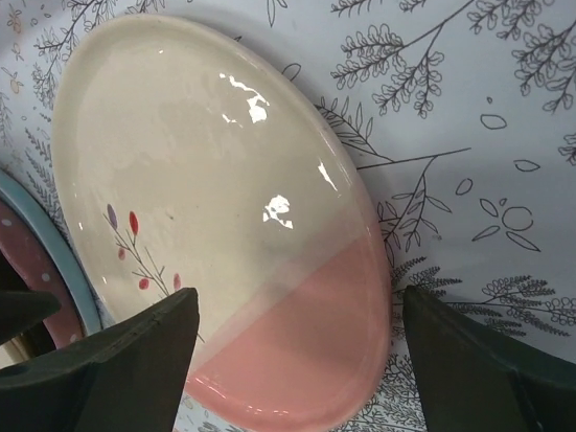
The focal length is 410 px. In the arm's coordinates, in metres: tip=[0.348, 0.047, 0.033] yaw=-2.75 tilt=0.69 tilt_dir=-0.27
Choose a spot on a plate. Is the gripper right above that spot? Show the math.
Plate: at (205, 179)
Where the gripper would land: (322, 278)
Error right in the image ≈ -0.058 m
Error up in the image ≈ 0.029 m
Image right, in the arm's axes = (cos(yaw), sin(yaw)) = (cos(-2.75), sin(-2.75)) = (-0.924, -0.382)
Image up, in the arm's axes = (-sin(yaw), cos(yaw)) = (0.382, -0.924)
Move = error right × image right + error up × image up = -0.058 × (-0.924, -0.382) + 0.029 × (0.382, -0.924) = (0.065, -0.005) m
New position = tip + move = (0.348, 0.047) + (0.065, -0.005) = (0.413, 0.042) m
Distance to move = √(0.065² + (-0.005)²) = 0.065 m
Lined up (within 0.02 m)? 0.065 ≥ 0.02, so no
